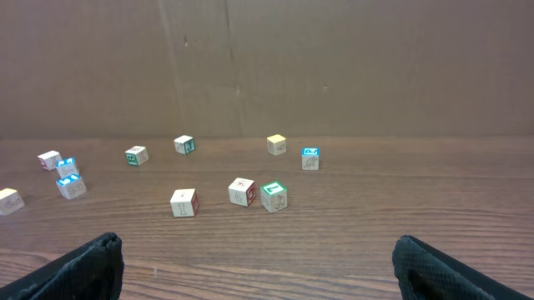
A gripper closing on the whitish printed cube @ (x=242, y=188) needs an opening of about 4.1 centimeters.
